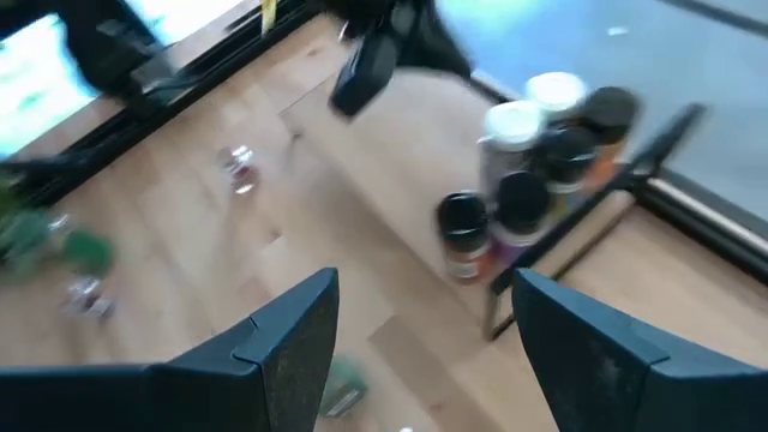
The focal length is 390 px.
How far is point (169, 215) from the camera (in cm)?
56.3
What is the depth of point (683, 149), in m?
1.286
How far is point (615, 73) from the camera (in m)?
1.493
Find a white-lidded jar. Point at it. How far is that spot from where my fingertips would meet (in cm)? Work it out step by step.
Where the fingertips would meet: at (429, 284), depth ≈ 10.9 cm
White-lidded jar: at (556, 89), depth ≈ 33.4 cm
Ahead = object depth − fingertip depth = 33.4 − 10.9 = 22.5 cm
Right of the fingertips ≈ 13.1 cm
Down from the fingertips ≈ -12.9 cm
Total distance = √(ahead² + right² + down²) = √(22.5² + 13.1² + (-12.9)²) = 29.1 cm
